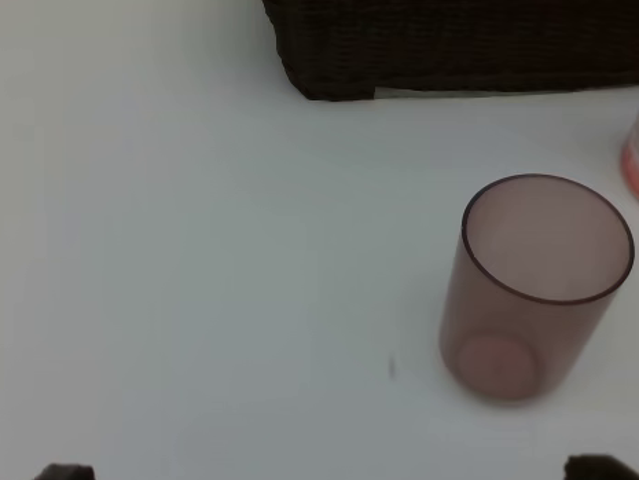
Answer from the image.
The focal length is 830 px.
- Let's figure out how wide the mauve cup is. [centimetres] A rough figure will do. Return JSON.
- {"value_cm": 6}
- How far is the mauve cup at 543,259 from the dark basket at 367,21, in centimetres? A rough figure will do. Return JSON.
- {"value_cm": 18}
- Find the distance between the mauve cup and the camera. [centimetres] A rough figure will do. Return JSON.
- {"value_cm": 38}
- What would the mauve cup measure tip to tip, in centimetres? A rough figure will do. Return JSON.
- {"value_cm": 10}
